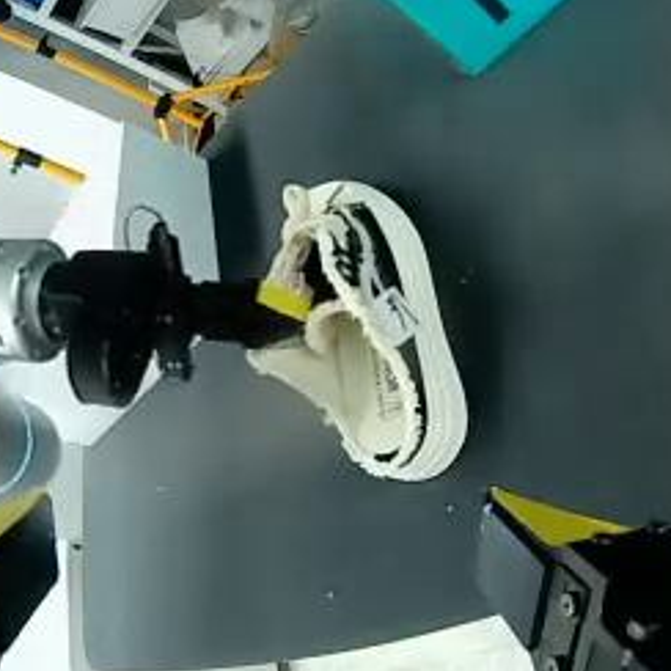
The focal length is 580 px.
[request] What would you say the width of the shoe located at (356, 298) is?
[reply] 0.132 m
